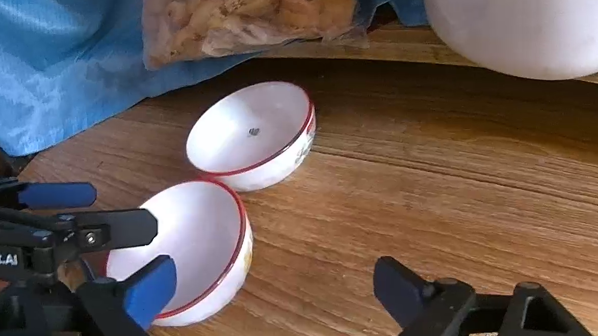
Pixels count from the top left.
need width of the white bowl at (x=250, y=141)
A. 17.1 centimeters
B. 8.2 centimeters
B.
